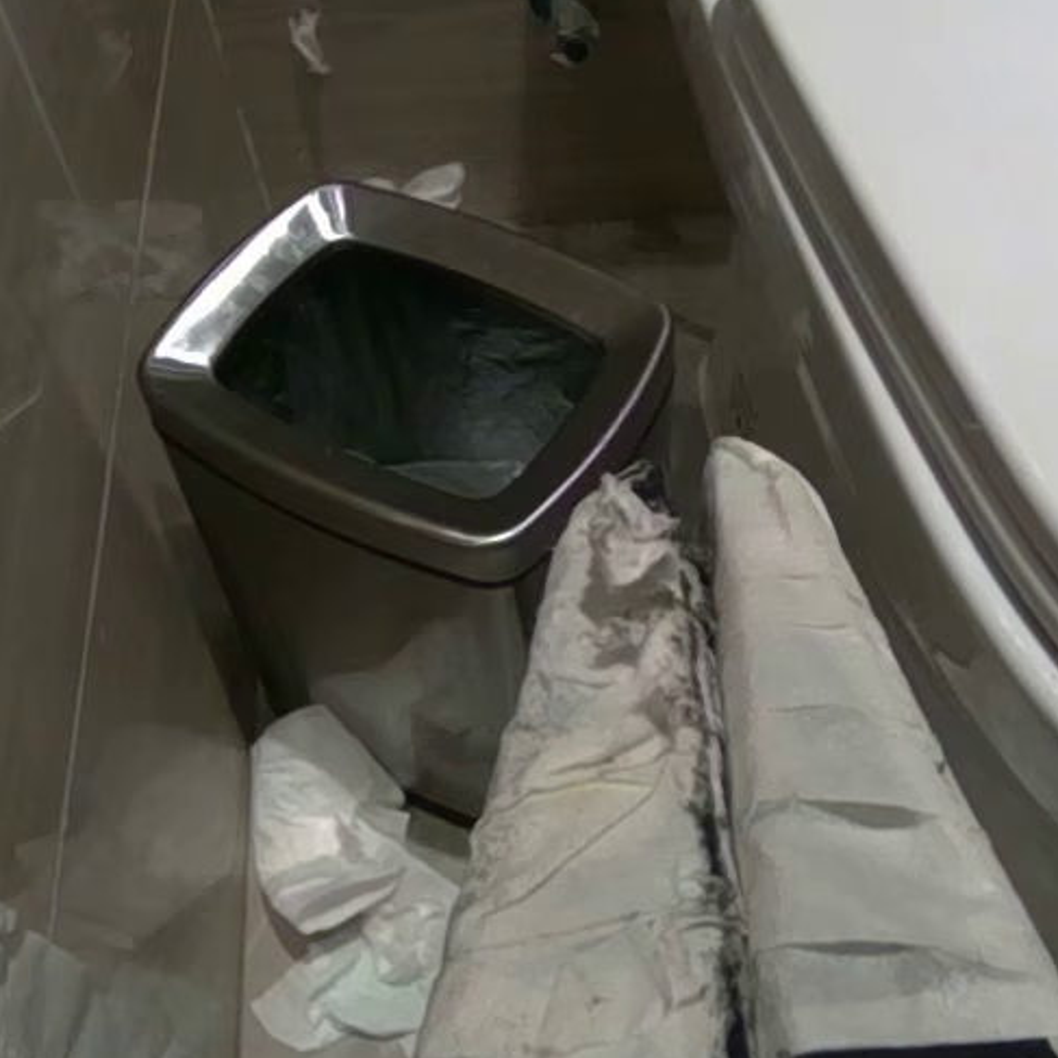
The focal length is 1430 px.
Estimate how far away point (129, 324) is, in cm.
69.9
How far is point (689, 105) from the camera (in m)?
1.022
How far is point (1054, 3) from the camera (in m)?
0.513
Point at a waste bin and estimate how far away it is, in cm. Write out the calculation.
Pixel: (400, 376)
Opposite edges: (267, 681), (478, 221)
Span in the image = √((478 − 267)² + (681 − 221)²) = 506 px
Real span ≈ 28.1 cm
Distance from the camera = focal length × real span / span in the image = 1430 × 28.1 / 506 = 79.4 cm
